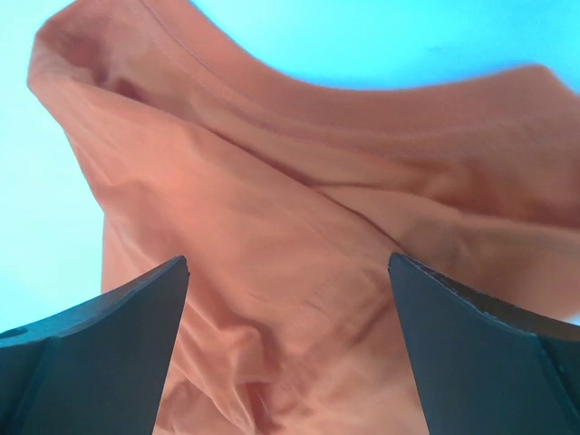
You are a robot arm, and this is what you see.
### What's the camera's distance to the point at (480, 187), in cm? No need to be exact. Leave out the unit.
14

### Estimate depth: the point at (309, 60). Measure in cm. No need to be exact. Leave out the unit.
17

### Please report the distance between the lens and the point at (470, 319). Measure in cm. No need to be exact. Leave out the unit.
8

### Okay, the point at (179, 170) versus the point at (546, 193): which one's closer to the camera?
point at (546, 193)

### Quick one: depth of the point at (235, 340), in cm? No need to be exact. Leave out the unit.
20

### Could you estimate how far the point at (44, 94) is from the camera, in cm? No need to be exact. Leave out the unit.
21

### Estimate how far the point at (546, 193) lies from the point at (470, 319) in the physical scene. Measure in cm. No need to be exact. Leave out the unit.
8

